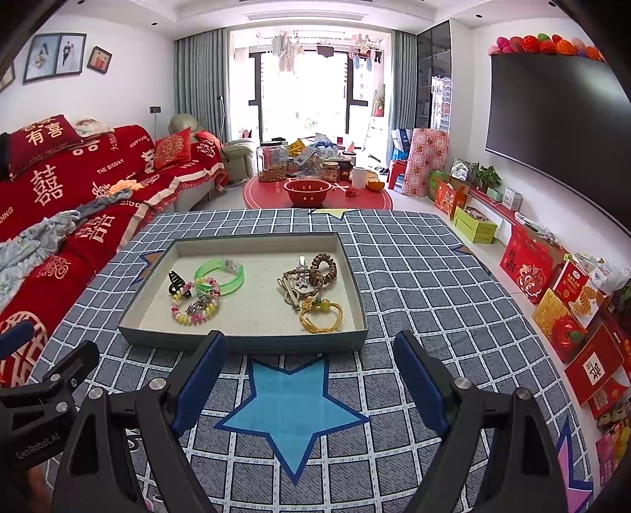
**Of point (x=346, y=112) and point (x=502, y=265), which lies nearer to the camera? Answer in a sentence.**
Of point (x=346, y=112) and point (x=502, y=265), the one in front from the camera's view is point (x=502, y=265).

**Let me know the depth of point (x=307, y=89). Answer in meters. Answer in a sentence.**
In camera coordinates, point (x=307, y=89) has a depth of 3.55 metres.

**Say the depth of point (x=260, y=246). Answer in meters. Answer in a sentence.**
Point (x=260, y=246) appears at a camera distance of 0.40 metres.

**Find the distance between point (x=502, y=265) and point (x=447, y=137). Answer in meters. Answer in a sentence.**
A string stretched from point (x=502, y=265) to point (x=447, y=137) would measure 1.53 metres.

